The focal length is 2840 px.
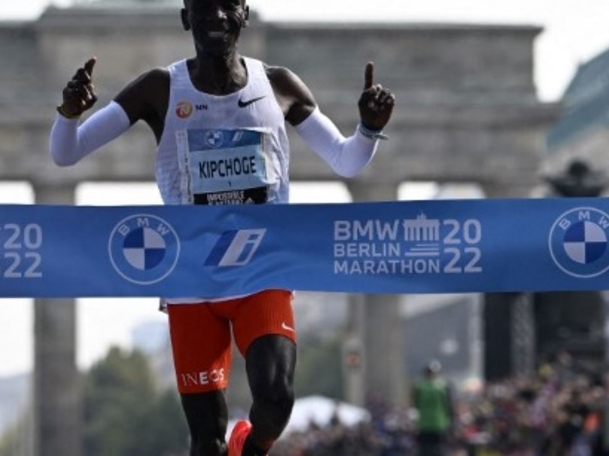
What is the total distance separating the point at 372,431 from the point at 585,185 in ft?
35.4

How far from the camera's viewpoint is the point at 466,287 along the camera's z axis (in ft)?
29.9

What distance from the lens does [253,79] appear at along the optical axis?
8651 millimetres

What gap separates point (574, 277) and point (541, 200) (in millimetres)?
363

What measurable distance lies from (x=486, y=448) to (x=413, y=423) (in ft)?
3.72

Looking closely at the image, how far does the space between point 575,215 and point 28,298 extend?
1845 millimetres

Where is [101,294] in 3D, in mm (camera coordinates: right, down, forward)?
(-636, 208, 8886)

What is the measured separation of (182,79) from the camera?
8.59 m

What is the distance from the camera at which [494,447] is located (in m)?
41.3

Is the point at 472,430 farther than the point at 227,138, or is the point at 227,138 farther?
the point at 472,430

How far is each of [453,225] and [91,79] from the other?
1504mm

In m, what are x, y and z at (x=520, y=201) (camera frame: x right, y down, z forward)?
(0.68, -0.08, 9.02)

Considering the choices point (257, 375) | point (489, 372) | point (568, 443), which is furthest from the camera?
point (489, 372)

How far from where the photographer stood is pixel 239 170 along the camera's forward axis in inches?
340

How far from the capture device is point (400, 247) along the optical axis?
910 cm

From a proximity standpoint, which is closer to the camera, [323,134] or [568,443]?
[323,134]

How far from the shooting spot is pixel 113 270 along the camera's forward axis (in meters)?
8.88

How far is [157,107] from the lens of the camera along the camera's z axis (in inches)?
338

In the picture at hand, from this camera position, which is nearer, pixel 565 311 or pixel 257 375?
pixel 257 375

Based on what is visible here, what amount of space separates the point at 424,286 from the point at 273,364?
1.03 m

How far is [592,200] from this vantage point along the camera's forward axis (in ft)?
30.3

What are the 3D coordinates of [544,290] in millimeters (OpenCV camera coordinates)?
(759, 198, 9008)

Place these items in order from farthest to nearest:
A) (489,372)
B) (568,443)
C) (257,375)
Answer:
(489,372)
(568,443)
(257,375)
